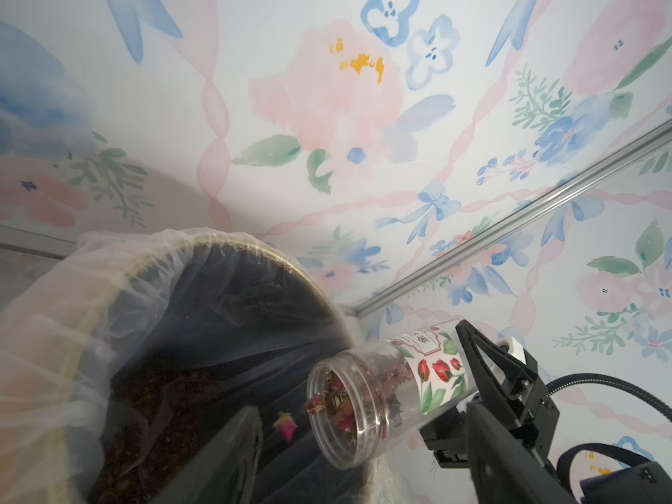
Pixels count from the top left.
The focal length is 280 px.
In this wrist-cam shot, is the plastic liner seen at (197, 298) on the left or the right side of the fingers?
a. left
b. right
a
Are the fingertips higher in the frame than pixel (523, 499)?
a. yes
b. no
a
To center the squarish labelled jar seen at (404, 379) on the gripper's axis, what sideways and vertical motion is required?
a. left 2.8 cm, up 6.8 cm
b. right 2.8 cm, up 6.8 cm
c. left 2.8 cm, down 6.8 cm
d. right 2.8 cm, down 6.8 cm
d
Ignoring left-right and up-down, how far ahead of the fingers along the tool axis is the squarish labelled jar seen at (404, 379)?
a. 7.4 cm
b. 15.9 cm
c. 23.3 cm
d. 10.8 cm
a
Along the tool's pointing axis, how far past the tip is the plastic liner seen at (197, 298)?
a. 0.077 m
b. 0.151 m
b
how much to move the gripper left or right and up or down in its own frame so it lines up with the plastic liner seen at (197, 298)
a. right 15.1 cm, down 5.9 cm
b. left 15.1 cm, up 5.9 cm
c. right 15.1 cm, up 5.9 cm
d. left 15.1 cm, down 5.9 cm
d
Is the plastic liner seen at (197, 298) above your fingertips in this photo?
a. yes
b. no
a
